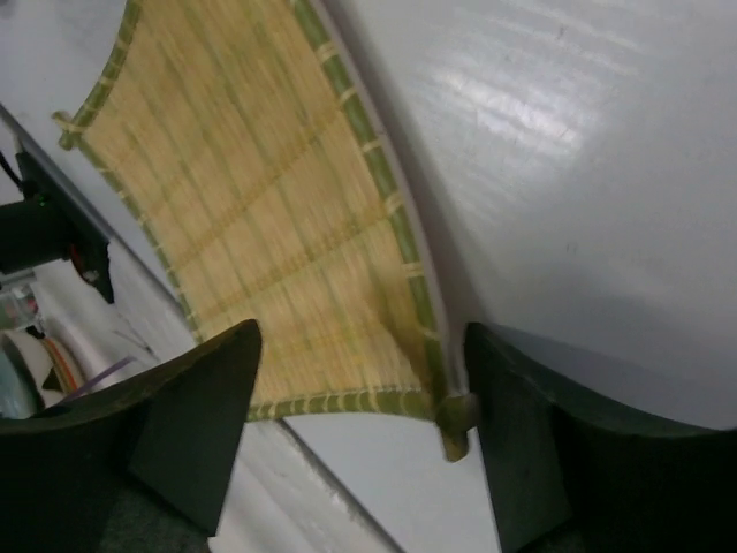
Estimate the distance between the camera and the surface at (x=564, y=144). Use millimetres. 106 mm from the camera.
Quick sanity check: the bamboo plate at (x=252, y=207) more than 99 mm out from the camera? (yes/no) Yes
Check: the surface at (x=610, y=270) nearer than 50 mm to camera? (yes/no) No
